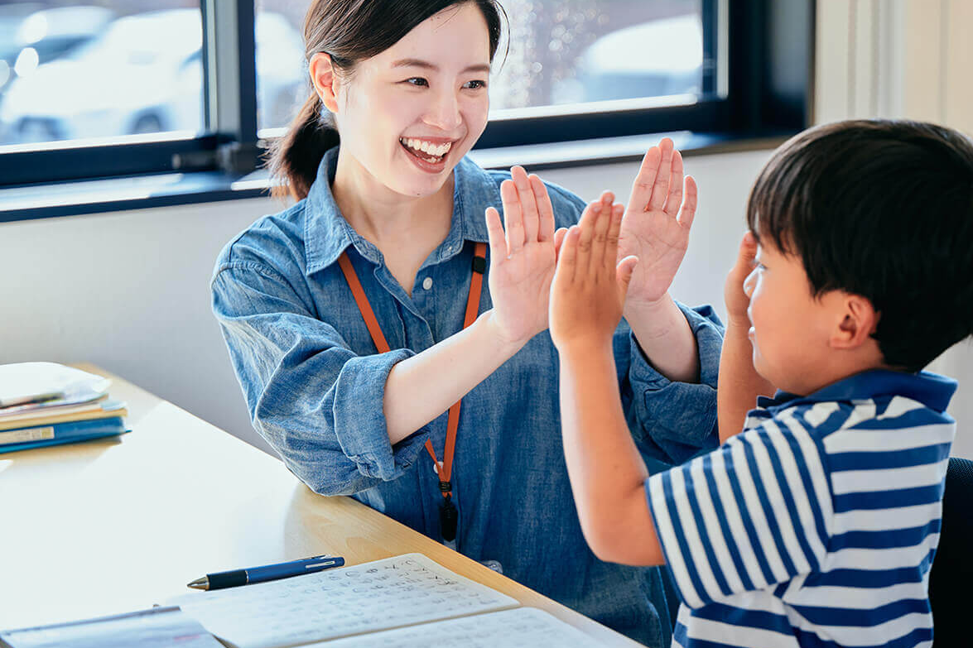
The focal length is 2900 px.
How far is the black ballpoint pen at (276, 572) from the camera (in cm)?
260.4
